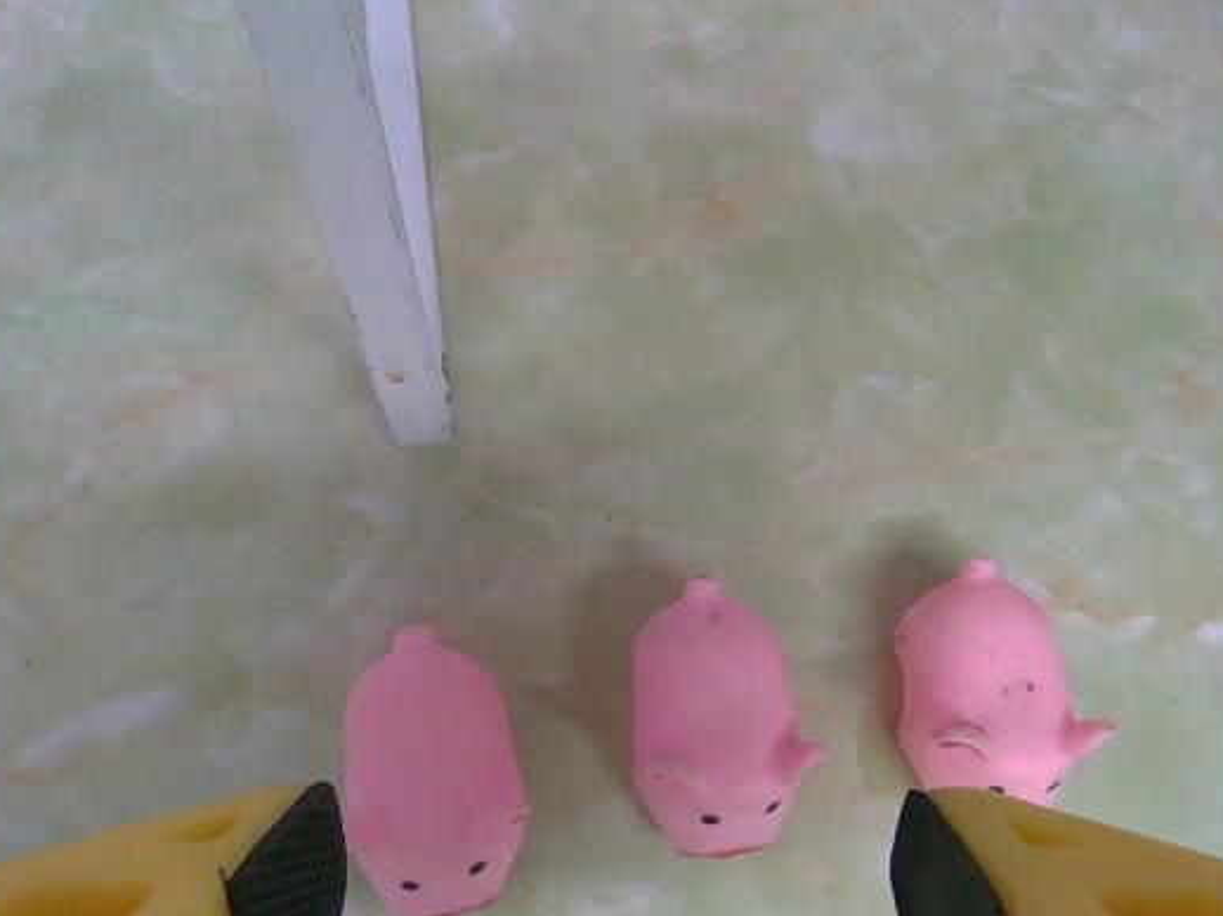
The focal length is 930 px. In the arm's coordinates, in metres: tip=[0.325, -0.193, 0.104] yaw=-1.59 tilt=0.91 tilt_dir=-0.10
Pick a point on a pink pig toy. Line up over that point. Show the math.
Pink pig toy: at (435, 813)
Where the gripper would land: (576, 817)
Error right in the picture: about -0.024 m
Error up in the picture: about -0.001 m
Picture right, in the arm's axes = (cos(yaw), sin(yaw)) = (cos(-1.59), sin(-1.59)) = (-0.019, -1.000)
Picture up, in the arm's axes = (-sin(yaw), cos(yaw)) = (1.000, -0.019)
Move = error right * picture right + error up * picture up = -0.024 * (-0.019, -1.000) + (-0.001) * (1.000, -0.019) = (-0.001, 0.024) m
Target = tip + move = (0.325, -0.193) + (-0.001, 0.024) = (0.324, -0.169) m
Length of the move = sqrt((-0.001)^2 + 0.024^2) = 0.024 m
Lined up before moving (within 0.02 m)? 0.024 >= 0.02, so no
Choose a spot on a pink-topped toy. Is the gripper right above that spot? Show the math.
Pink-topped toy: at (985, 718)
Where the gripper would land: (576, 817)
Error right in the picture: about 0.072 m
Error up in the picture: about 0.016 m
Picture right, in the arm's axes = (cos(yaw), sin(yaw)) = (cos(-1.59), sin(-1.59)) = (-0.019, -1.000)
Picture up, in the arm's axes = (-sin(yaw), cos(yaw)) = (1.000, -0.019)
Move = error right * picture right + error up * picture up = 0.072 * (-0.019, -1.000) + 0.016 * (1.000, -0.019) = (0.015, -0.072) m
Target = tip + move = (0.325, -0.193) + (0.015, -0.072) = (0.340, -0.265) m
Length of the move = sqrt(0.015^2 + (-0.072)^2) = 0.074 m
Lined up (within 0.02 m)? 0.074 >= 0.02, so no
